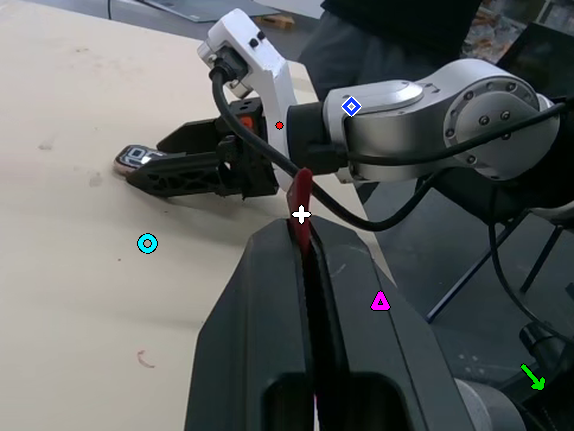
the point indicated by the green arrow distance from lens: 21.2 inches
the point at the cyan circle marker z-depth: 11.4 inches
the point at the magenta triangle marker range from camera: 2.7 inches
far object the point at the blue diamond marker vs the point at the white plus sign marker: the point at the blue diamond marker
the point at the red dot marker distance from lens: 12.0 inches
